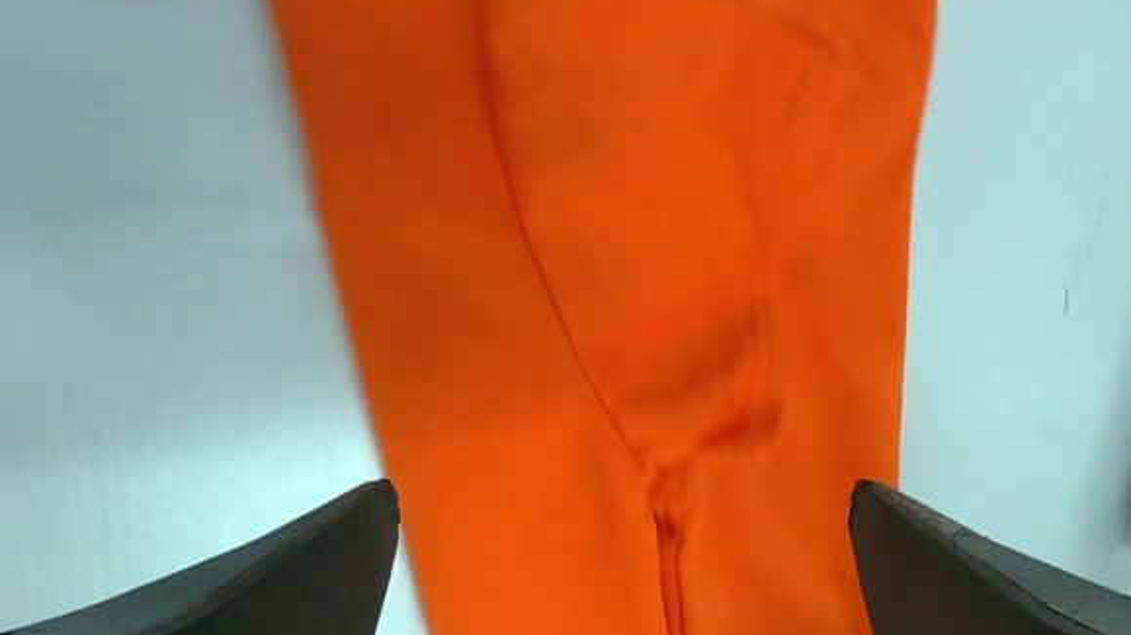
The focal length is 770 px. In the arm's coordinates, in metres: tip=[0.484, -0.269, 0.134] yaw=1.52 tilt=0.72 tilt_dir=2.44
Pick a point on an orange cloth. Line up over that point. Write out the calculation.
Orange cloth: at (626, 321)
Going straight down, the gripper lands at: (458, 365)
Gap right in the image ≈ 0.057 m
Gap up in the image ≈ 0.010 m
Image right, in the arm's axes = (cos(yaw), sin(yaw)) = (cos(1.52), sin(1.52)) = (0.051, 0.999)
Image up, in the arm's axes = (-sin(yaw), cos(yaw)) = (-0.999, 0.051)
Move = gap right × image right + gap up × image up = 0.057 × (0.051, 0.999) + 0.010 × (-0.999, 0.051) = (-0.007, 0.057) m
Target = tip + move = (0.484, -0.269) + (-0.007, 0.057) = (0.477, -0.212) m
Length of the move = √((-0.007)² + 0.057²) = 0.057 m
Lined up already (within 0.02 m)? 0.057 ≥ 0.02, so no
